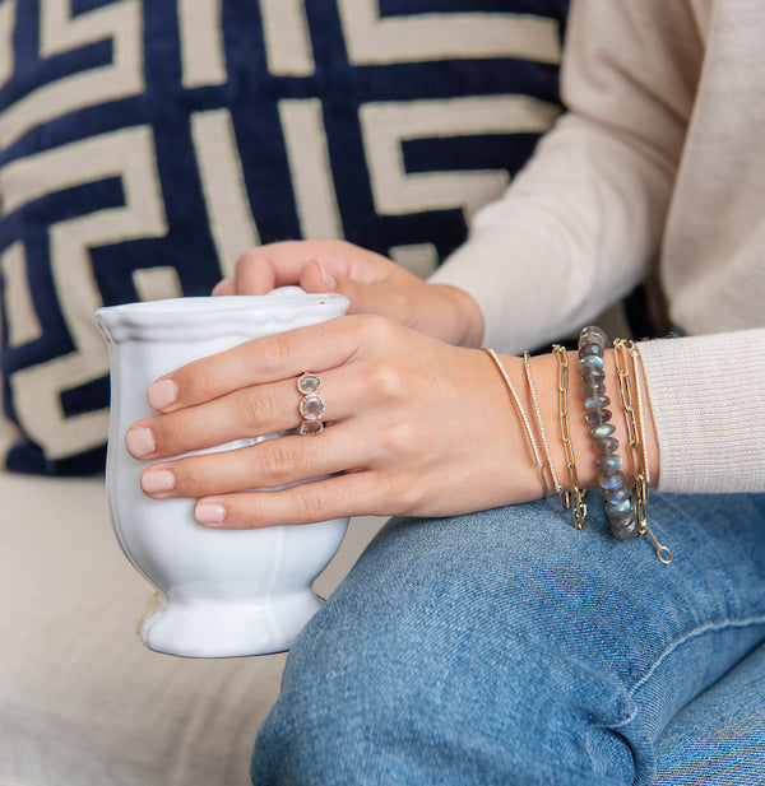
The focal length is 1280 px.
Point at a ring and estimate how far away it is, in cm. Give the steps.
Location: (310, 404)
Edges: (310, 372), (311, 436)
Size in pixels = √((311 − 310)² + (436 − 372)²) = 64 px
Real size ≈ 2.3 cm
Distance = focal length × real size / size in pixels = 1280 × 2.3 / 64 = 46.0 cm
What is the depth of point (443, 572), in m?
0.46
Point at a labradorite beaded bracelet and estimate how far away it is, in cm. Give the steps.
Location: (604, 432)
Edges: (587, 328), (625, 539)
Size in pixels = √((625 − 587)² + (539 − 328)²) = 214 px
Real size ≈ 8.3 cm
Distance = focal length × real size / size in pixels = 1280 × 8.3 / 214 = 49.6 cm
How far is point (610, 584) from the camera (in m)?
0.48
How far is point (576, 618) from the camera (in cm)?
46.4
